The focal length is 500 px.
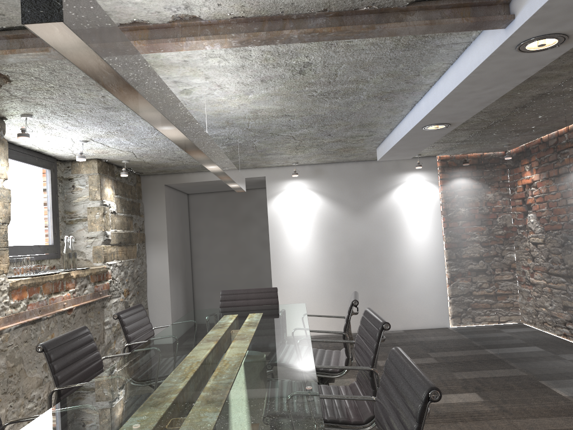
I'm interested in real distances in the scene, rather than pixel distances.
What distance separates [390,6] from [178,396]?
1.71 metres

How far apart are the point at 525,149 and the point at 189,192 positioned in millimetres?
4934

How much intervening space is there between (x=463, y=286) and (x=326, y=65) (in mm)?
3748

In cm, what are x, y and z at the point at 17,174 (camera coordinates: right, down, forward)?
(-226, -34, 416)

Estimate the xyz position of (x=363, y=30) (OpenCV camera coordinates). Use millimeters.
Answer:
(316, -757, 2036)

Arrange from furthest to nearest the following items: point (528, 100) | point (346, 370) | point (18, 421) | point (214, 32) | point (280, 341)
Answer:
point (528, 100) → point (346, 370) → point (280, 341) → point (214, 32) → point (18, 421)

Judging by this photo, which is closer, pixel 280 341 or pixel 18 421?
pixel 18 421

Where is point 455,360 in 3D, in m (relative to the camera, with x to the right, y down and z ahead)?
(1.57, 1.35, 4.60)

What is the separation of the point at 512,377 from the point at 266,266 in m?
4.23

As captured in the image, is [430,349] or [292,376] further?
[430,349]

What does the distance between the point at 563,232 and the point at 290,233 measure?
340 cm

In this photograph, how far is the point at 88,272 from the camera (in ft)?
14.7

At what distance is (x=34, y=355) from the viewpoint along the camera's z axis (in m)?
3.52

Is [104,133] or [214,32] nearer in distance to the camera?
[214,32]

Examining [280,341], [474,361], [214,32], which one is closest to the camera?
[214,32]

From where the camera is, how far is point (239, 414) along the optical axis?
59.0 inches

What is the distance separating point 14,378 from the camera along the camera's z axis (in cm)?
325

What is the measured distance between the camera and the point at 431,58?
268cm

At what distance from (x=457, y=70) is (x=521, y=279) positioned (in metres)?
2.17

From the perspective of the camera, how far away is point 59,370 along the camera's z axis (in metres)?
2.21

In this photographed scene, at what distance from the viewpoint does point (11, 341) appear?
128 inches

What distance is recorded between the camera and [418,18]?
206 cm

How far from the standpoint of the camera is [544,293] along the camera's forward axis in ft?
12.3
